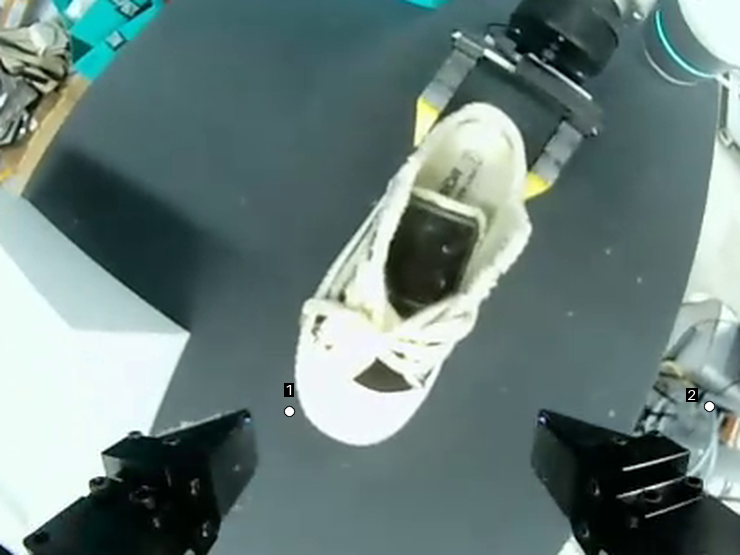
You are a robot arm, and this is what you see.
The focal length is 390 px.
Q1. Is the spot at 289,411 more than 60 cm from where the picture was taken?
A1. No

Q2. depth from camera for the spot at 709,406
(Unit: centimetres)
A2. Relative to the camera, the spot at 709,406 sits at a depth of 64.6 cm.

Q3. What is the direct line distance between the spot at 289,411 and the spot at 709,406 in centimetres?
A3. Straight-line distance, the spot at 289,411 to the spot at 709,406: 100.4 cm.

